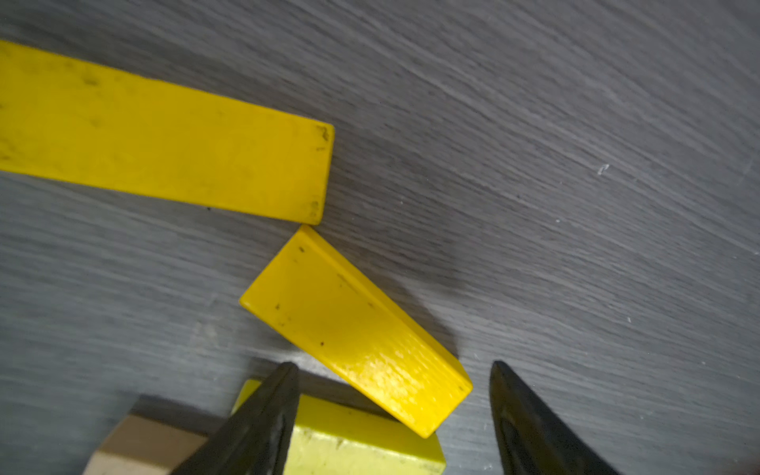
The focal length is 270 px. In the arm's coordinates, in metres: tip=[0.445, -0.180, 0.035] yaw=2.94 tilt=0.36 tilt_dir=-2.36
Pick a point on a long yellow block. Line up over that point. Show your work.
Long yellow block: pixel (344, 441)
Going straight down, the gripper lands at: (385, 373)
Offset right in the image: about -0.016 m
Offset up in the image: about -0.026 m
Image right, in the arm's axes = (cos(yaw), sin(yaw)) = (cos(2.94), sin(2.94)) = (-0.980, 0.200)
Image up, in the arm's axes = (-sin(yaw), cos(yaw)) = (-0.200, -0.980)
Move = offset right * image right + offset up * image up = -0.016 * (-0.980, 0.200) + (-0.026) * (-0.200, -0.980) = (0.021, 0.022) m
New position = tip + move = (0.445, -0.180) + (0.021, 0.022) = (0.466, -0.158) m
Length of the move = sqrt(0.021^2 + 0.022^2) = 0.030 m
Lined up to begin with (within 0.02 m)? 0.030 >= 0.02, so no
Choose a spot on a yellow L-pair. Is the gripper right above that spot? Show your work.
Yellow L-pair: pixel (96, 126)
Going straight down, the gripper lands at: (385, 373)
Offset right in the image: about -0.076 m
Offset up in the image: about 0.079 m
Image right, in the arm's axes = (cos(yaw), sin(yaw)) = (cos(2.94), sin(2.94)) = (-0.980, 0.200)
Image up, in the arm's axes = (-sin(yaw), cos(yaw)) = (-0.200, -0.980)
Move = offset right * image right + offset up * image up = -0.076 * (-0.980, 0.200) + 0.079 * (-0.200, -0.980) = (0.059, -0.093) m
New position = tip + move = (0.445, -0.180) + (0.059, -0.093) = (0.504, -0.273) m
Length of the move = sqrt(0.059^2 + (-0.093)^2) = 0.110 m
Lined up (within 0.02 m)? 0.110 >= 0.02, so no
